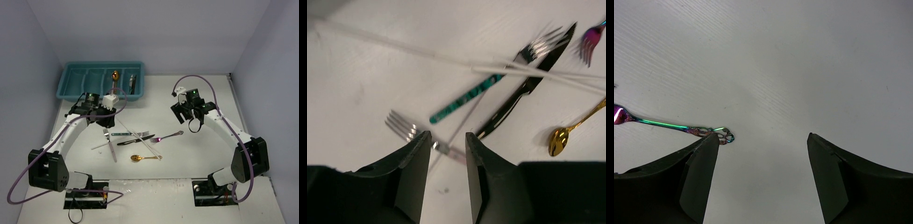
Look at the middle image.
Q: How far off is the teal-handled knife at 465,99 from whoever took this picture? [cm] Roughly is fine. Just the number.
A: 25
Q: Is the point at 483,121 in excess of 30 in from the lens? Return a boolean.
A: False
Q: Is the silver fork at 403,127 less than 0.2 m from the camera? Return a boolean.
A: False
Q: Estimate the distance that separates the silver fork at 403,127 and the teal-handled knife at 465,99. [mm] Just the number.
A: 97
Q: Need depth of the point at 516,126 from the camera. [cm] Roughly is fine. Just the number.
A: 28
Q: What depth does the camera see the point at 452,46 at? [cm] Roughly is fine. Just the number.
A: 24
